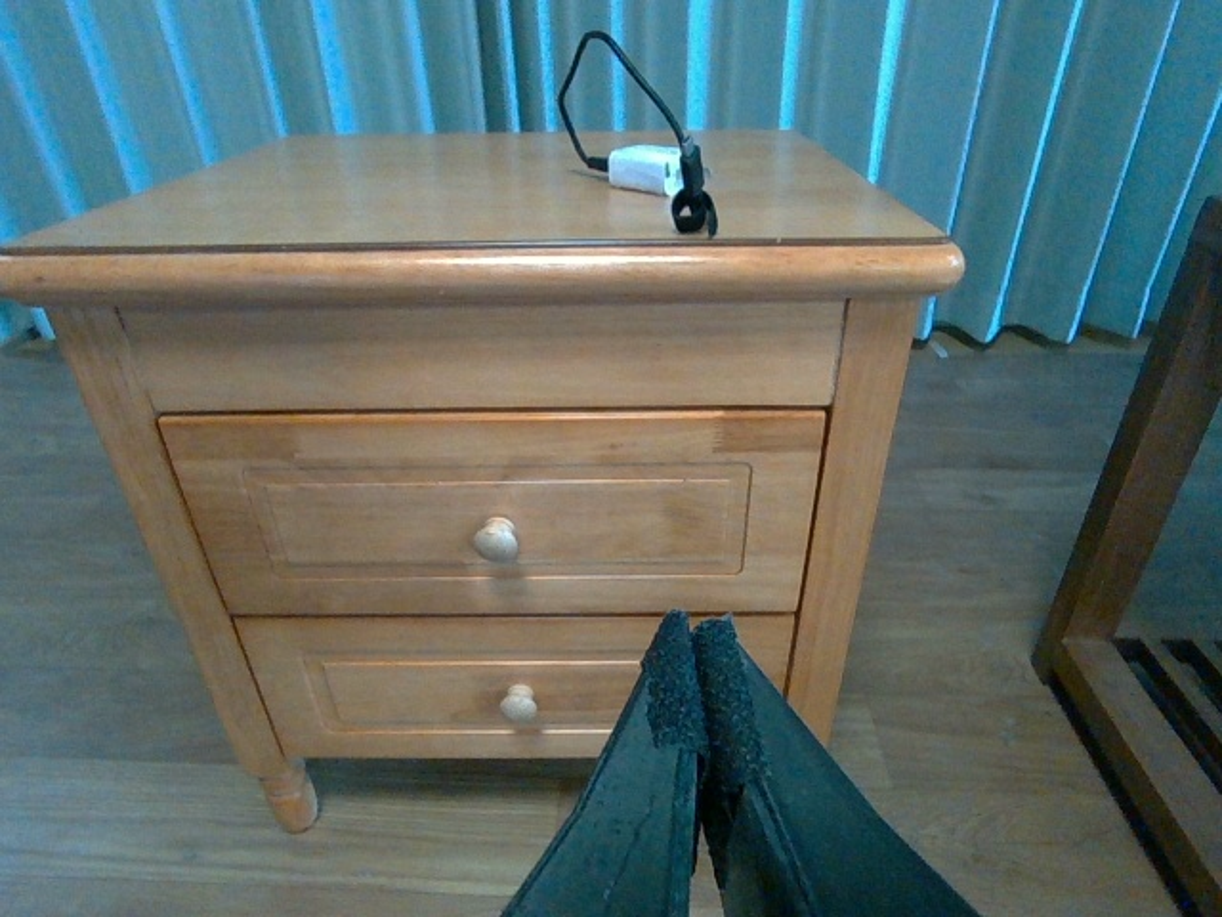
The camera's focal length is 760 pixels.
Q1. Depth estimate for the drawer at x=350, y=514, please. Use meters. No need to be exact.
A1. About 0.44 m.

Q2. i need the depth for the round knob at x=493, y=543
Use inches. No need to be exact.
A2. Maybe 17 in.

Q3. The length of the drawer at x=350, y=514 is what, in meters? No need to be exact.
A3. Around 0.36 m, longest side.

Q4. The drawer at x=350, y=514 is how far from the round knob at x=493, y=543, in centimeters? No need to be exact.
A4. Just about 9 cm.

